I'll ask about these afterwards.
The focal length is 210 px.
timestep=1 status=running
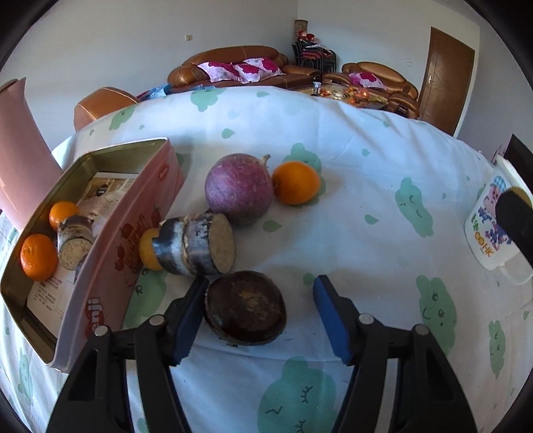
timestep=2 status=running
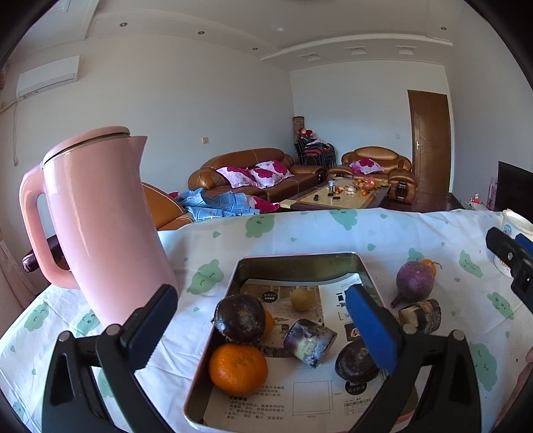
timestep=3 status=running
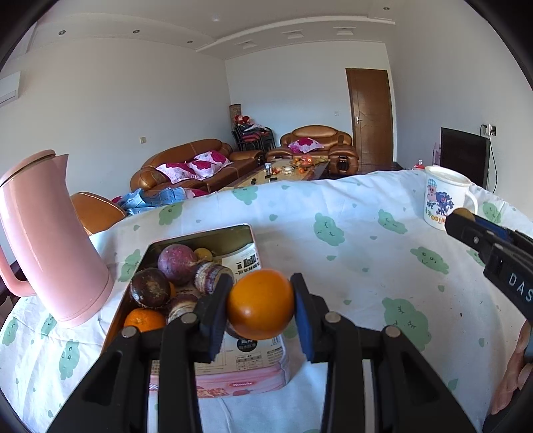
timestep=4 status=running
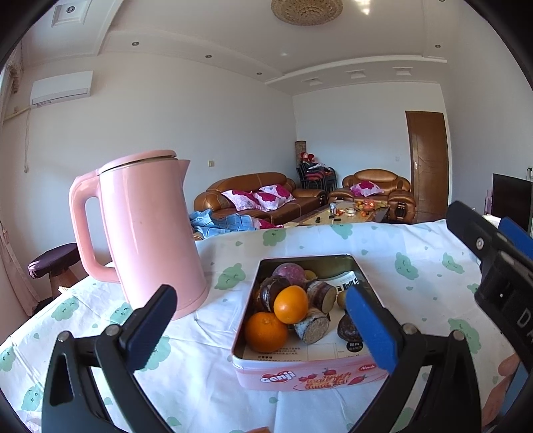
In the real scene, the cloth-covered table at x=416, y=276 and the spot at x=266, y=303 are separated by 27.5 centimeters, point to point.
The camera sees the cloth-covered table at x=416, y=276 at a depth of 27.3 centimeters.
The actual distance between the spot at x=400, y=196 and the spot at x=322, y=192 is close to 143.1 centimeters.
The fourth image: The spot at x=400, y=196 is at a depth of 272.8 centimeters.
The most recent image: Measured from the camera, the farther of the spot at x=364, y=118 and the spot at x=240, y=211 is the spot at x=364, y=118.
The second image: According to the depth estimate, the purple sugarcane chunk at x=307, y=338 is 14.2 centimeters from the camera.
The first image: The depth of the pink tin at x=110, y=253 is 10.0 centimeters.
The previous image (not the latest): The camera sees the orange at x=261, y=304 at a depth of 9.0 centimeters.
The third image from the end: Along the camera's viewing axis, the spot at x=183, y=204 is 129.0 centimeters out.
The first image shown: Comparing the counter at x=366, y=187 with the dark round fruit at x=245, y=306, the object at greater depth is the counter.
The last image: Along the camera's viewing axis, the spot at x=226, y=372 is 16.7 centimeters out.
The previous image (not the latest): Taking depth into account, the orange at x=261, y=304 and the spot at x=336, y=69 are 459.0 centimeters apart.
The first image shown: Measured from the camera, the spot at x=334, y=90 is 148.6 centimeters away.
